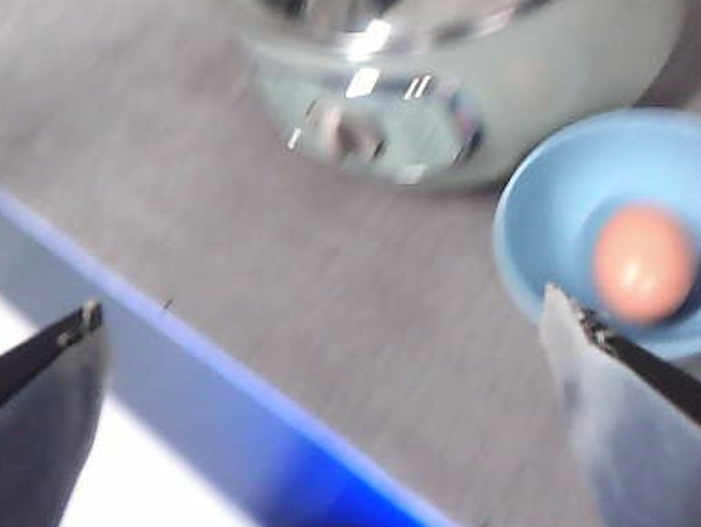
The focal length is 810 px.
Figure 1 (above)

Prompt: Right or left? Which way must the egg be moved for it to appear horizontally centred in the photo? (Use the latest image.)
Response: left

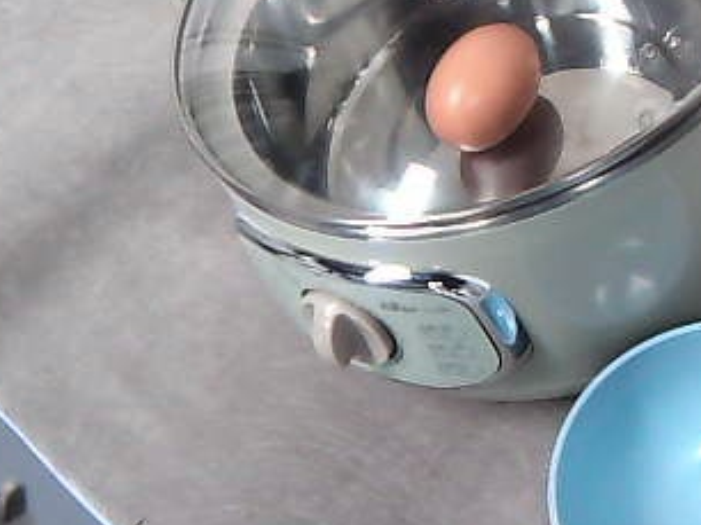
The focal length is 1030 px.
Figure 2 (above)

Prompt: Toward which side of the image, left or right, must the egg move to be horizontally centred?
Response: left

